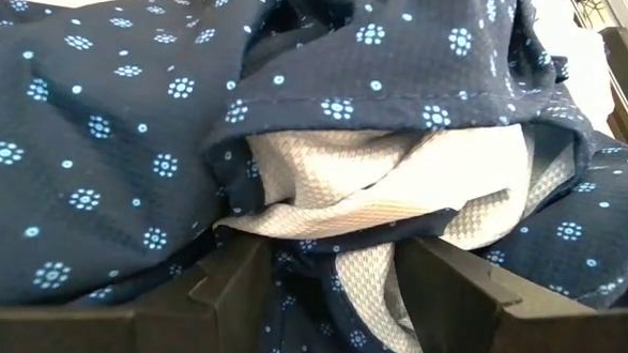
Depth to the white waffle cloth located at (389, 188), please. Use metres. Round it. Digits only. 0.08
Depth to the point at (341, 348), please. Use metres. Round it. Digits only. 0.10
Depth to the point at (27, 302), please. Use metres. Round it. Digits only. 0.07
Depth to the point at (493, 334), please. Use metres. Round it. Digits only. 0.06
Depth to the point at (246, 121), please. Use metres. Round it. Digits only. 0.07
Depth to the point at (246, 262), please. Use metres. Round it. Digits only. 0.07
